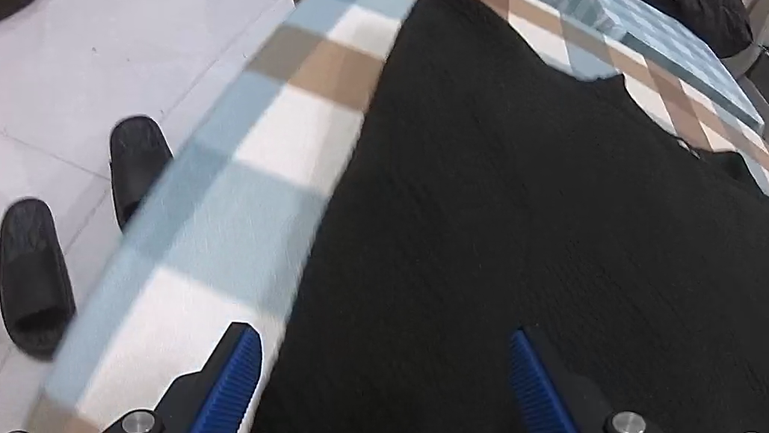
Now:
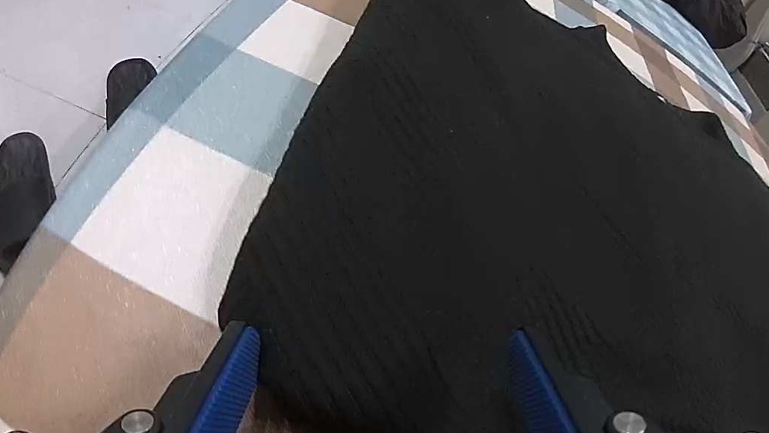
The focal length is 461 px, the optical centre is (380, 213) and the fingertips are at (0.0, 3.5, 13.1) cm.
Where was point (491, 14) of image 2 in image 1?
[504, 79]
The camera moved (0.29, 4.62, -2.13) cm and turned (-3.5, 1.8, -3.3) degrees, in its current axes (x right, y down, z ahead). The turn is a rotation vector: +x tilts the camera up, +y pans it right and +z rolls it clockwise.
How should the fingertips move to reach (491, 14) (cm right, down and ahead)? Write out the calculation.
In image 1: (504, 79)
Lens distortion: too large to triangulate
Estimated depth ~ 31.0 cm
Right of the camera ~ 8.2 cm
Down from the camera ~ -14.6 cm
From the fingertips = (right, down, depth) - fingertips = (8.2, -14.6, 31.0) - (0.0, 3.5, 13.1) = (8.2, -18.1, 17.9) cm
Is that point where the fingertips would close? no
